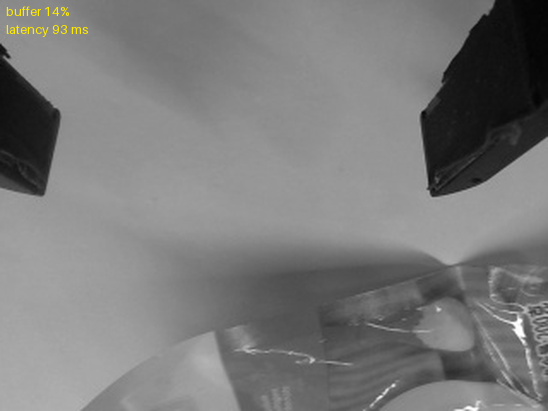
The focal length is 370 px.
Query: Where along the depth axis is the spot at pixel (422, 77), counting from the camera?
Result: 125 mm
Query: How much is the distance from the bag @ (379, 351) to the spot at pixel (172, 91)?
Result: 124 mm
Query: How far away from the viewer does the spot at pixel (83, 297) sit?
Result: 184 mm
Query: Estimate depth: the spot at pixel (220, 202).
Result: 153 mm
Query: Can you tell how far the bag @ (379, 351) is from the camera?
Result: 141 mm
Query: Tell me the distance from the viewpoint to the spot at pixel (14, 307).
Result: 190 mm
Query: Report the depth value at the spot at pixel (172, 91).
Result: 136 mm
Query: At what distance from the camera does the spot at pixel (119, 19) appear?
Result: 127 mm
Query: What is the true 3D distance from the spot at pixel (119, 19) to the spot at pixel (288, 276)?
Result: 119 mm
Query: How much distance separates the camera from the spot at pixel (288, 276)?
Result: 167 mm
